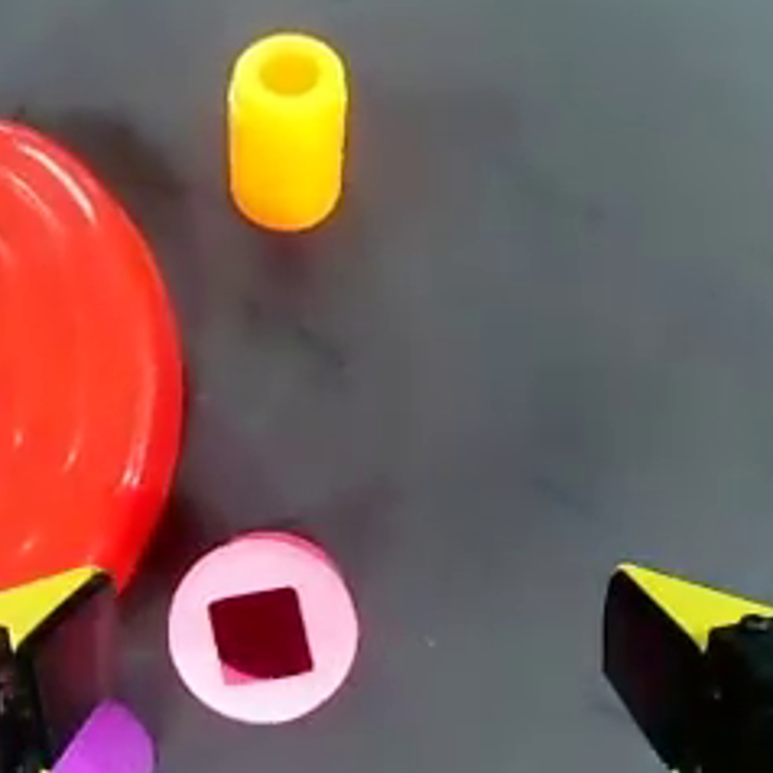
- Suppose the photo is turned upside down. Does the pink cylinder seen at (267, 612) end up nearer the bottom than the orange cylinder seen at (287, 92)?
A) yes
B) no
- B
- If this photo were turned upside down, which would then appear higher in it: the pink cylinder seen at (267, 612) or the orange cylinder seen at (287, 92)?
A) the pink cylinder
B) the orange cylinder
- A
